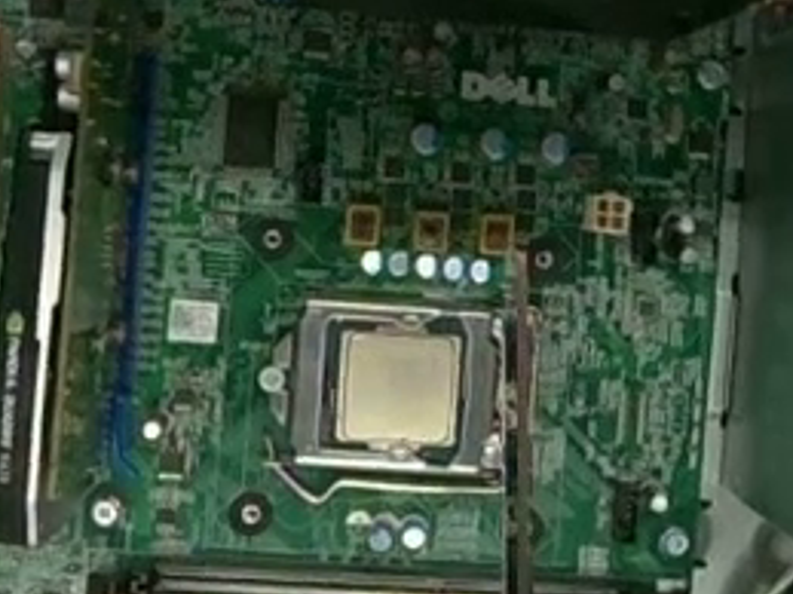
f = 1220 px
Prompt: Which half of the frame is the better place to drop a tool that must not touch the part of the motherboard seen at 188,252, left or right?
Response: Right.

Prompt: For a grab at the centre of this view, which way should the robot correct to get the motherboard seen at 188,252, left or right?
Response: Left.

